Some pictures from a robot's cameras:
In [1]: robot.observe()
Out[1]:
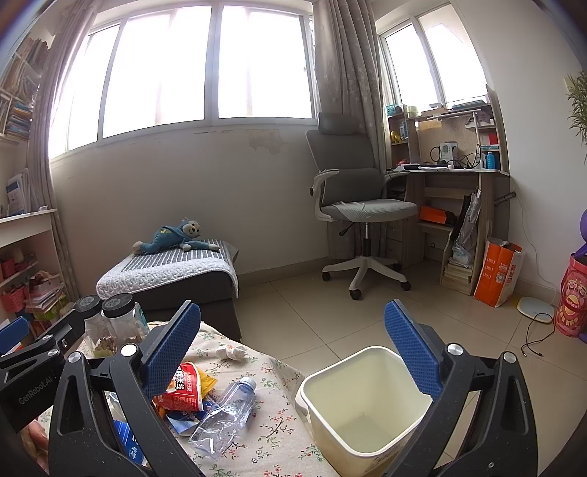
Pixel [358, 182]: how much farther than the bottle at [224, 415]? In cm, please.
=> 110.5
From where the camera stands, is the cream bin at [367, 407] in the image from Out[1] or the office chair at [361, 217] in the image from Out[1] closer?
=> cream bin
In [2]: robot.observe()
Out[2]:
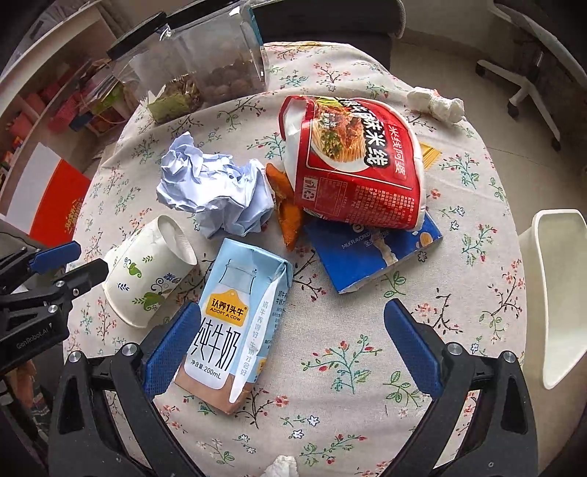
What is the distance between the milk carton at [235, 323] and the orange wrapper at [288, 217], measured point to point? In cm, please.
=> 8.7
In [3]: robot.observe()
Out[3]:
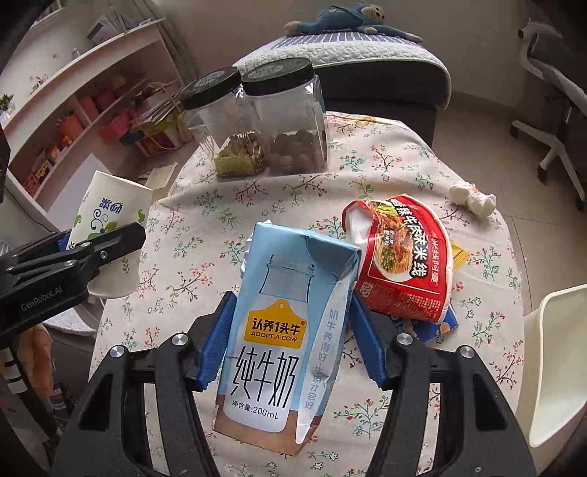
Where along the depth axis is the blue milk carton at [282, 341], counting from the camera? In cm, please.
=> 9.1
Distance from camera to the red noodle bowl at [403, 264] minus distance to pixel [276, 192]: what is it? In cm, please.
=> -15.0
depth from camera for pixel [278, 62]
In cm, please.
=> 24.0
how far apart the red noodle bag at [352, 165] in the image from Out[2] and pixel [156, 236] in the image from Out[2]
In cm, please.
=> 13.6
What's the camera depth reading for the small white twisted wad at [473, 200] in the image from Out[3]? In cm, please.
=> 21.7
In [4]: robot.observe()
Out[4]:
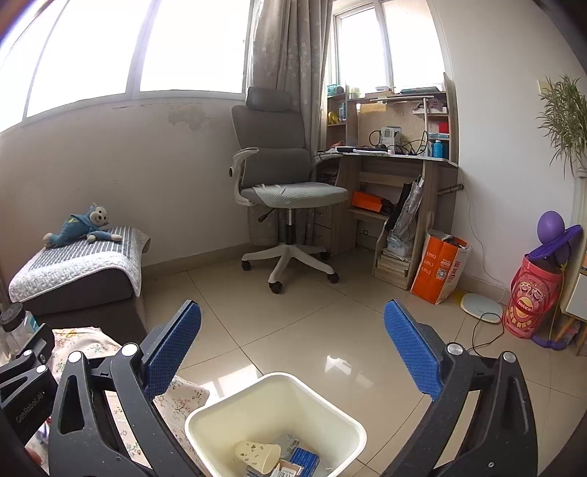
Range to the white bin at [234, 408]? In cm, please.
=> 30.8
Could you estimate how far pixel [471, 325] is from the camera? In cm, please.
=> 75.7
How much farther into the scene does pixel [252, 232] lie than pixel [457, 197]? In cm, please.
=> 47.9
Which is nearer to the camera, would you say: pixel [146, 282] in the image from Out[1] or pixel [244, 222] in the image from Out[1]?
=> pixel [146, 282] in the image from Out[1]
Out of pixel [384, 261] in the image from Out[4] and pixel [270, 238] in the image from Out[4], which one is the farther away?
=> pixel [270, 238] in the image from Out[4]
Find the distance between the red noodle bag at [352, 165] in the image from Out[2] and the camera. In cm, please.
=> 12.5
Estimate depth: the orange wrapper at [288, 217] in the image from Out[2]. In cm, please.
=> 17.1
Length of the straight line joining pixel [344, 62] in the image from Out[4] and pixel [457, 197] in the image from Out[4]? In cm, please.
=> 152.6
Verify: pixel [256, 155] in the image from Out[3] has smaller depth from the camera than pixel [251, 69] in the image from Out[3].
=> Yes
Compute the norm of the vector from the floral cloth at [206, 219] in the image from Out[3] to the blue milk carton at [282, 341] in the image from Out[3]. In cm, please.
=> 27.4
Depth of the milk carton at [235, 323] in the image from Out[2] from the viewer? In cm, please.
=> 14.3
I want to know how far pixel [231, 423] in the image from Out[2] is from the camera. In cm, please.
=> 13.8
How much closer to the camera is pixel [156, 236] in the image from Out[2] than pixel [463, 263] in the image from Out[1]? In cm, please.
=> 90.8
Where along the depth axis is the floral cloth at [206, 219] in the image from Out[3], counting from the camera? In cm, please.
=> 32.3
